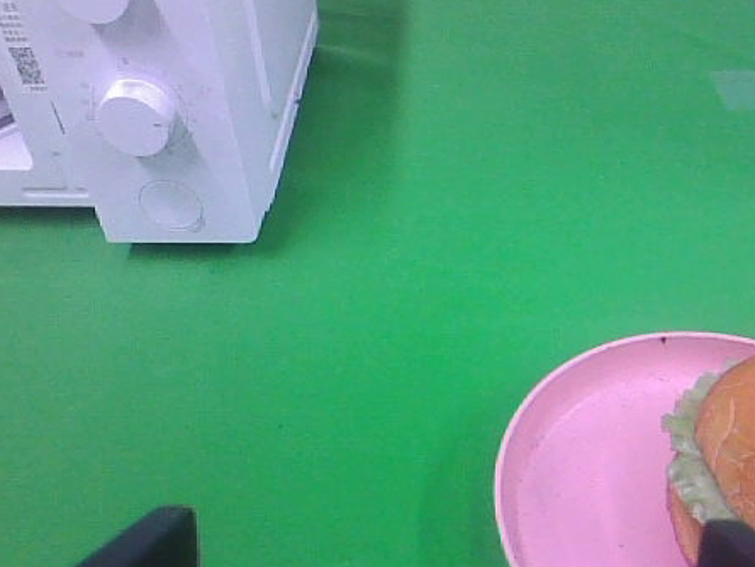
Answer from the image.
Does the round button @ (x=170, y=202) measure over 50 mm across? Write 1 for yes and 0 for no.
0

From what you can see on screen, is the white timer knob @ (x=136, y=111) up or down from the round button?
Up

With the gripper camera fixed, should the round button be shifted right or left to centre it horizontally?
Right

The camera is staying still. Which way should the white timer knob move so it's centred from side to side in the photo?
Right

